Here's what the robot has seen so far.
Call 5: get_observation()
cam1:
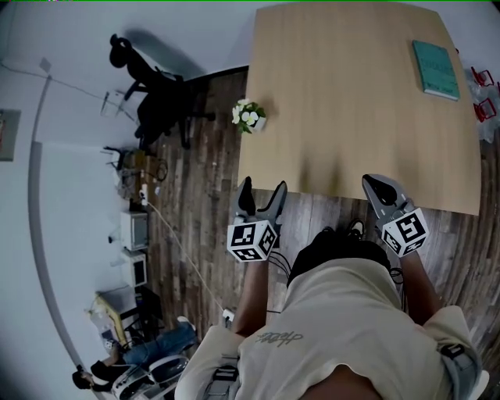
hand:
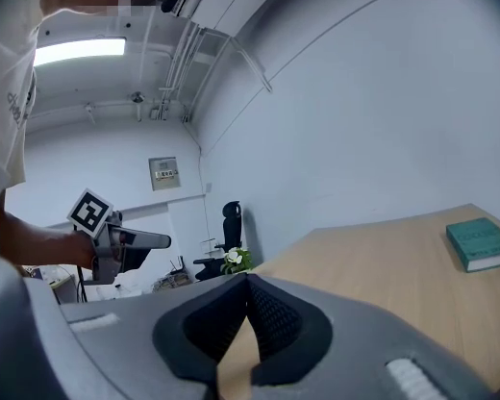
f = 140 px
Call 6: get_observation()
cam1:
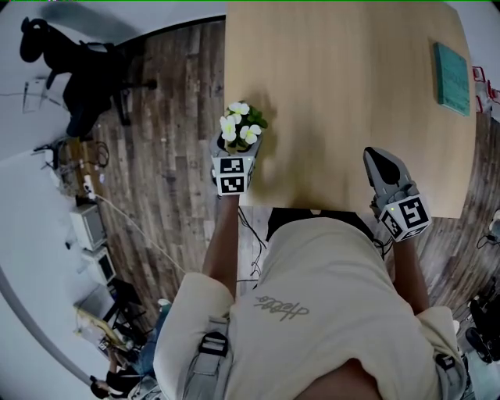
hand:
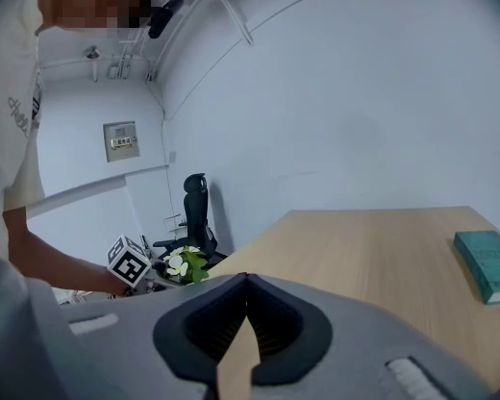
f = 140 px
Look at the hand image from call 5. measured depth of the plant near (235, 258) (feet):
1.6
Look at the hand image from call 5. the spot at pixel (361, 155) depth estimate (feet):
2.4
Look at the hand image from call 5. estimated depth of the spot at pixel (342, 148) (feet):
2.7
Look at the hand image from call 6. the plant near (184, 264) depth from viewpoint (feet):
1.0
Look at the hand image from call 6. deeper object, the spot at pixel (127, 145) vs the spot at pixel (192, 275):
spot at pixel (127, 145)
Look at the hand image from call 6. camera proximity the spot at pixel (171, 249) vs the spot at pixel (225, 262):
spot at pixel (225, 262)
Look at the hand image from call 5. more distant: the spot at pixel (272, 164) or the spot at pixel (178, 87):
spot at pixel (178, 87)
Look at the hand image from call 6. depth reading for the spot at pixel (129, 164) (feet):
5.2
